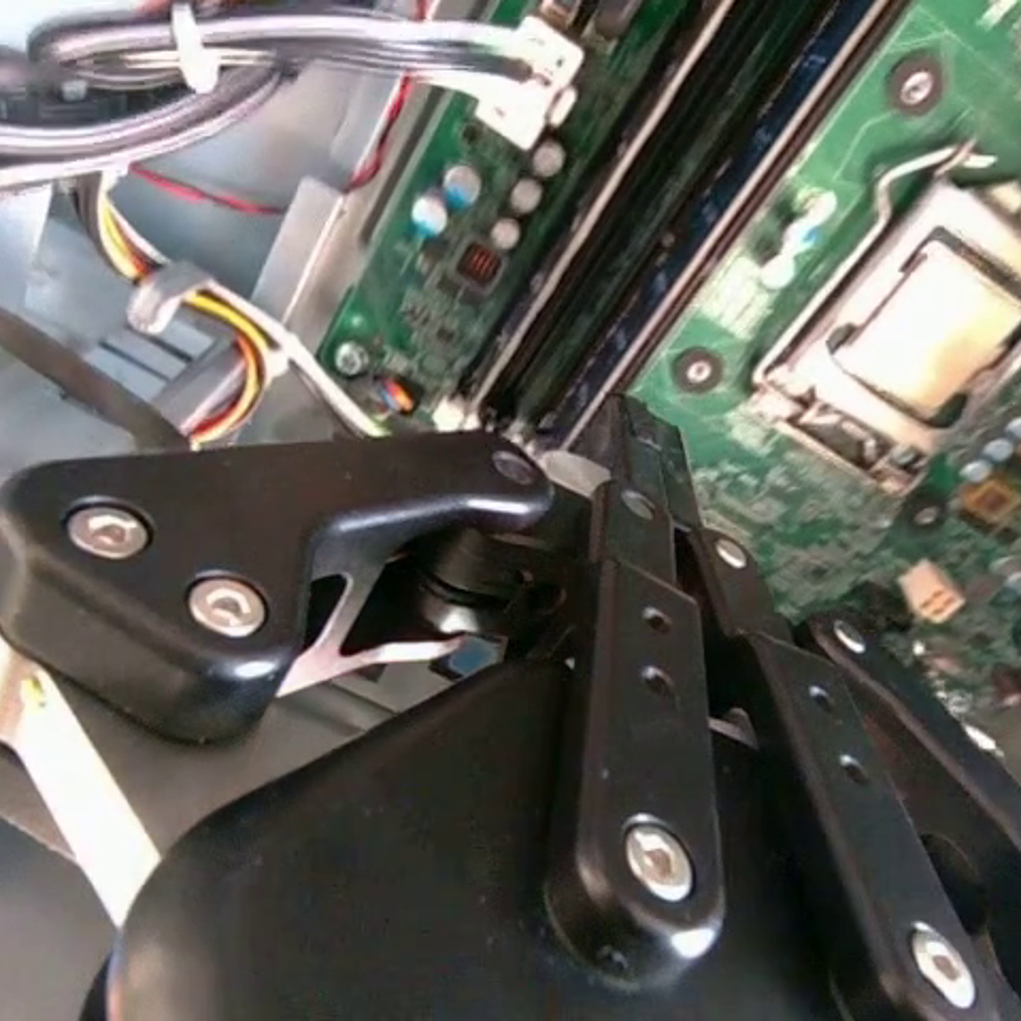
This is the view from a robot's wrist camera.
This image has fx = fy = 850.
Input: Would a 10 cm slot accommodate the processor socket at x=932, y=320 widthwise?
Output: Yes
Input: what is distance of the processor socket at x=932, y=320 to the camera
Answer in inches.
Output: 7.6 in
